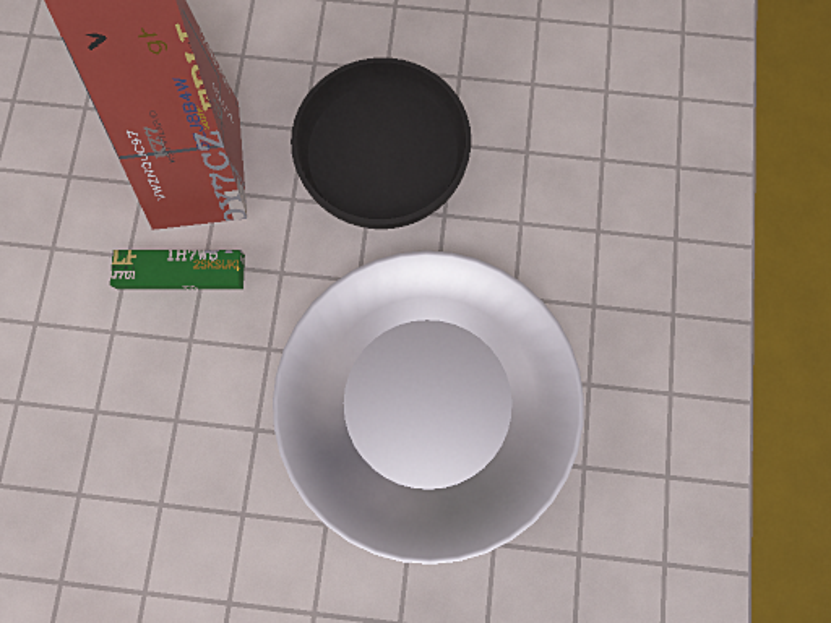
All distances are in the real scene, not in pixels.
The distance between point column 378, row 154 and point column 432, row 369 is 14.2 cm.
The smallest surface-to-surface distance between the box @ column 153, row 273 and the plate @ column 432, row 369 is 4.7 cm.
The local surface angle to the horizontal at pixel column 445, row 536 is 29 deg.
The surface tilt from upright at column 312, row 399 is 61 deg.
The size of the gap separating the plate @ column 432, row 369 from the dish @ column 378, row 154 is 1.8 cm.
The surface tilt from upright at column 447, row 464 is 90 deg.
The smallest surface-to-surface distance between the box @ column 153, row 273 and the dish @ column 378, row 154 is 5.4 cm.
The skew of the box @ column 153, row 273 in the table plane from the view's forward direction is 88 deg.
